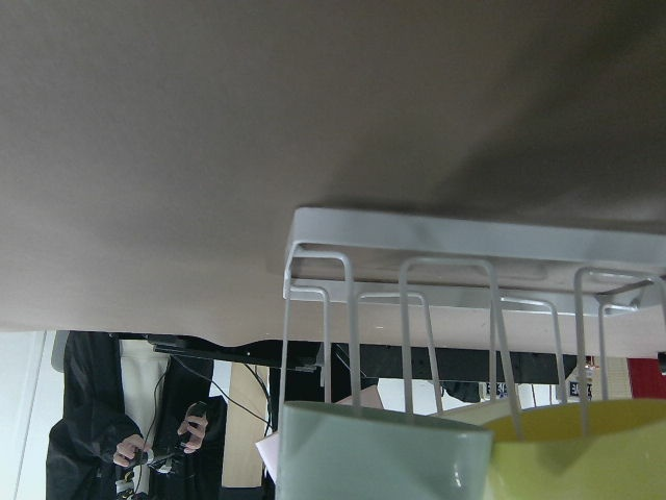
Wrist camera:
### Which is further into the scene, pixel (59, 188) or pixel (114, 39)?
Pixel (59, 188)

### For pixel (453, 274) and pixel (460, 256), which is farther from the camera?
Pixel (453, 274)

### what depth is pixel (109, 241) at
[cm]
24.5 centimetres

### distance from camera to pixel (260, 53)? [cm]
10.6 centimetres

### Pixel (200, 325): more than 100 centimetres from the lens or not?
No

